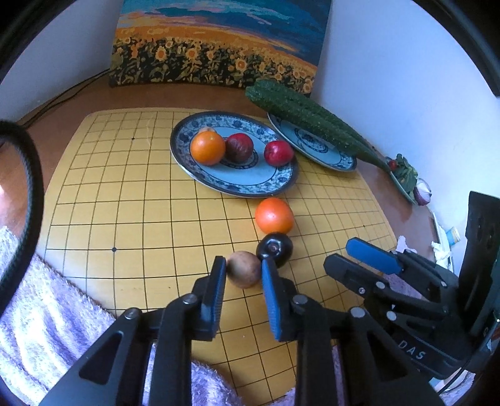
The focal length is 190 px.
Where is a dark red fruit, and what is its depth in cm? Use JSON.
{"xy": [239, 147], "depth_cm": 17.9}
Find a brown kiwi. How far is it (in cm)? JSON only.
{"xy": [244, 269], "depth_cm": 10.7}
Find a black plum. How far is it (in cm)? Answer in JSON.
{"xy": [275, 249], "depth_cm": 13.1}
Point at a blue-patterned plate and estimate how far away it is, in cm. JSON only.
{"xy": [250, 184], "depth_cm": 18.6}
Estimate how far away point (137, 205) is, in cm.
14.2
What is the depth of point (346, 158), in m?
0.289
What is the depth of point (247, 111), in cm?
29.4
